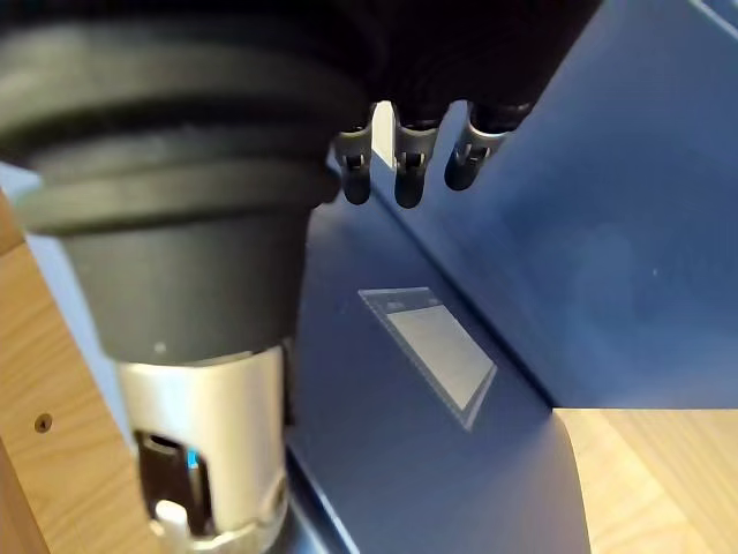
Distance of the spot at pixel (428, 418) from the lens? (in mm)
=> 151 mm
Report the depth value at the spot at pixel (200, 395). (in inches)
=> 2.4 in
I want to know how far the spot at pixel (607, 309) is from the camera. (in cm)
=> 15.7 cm
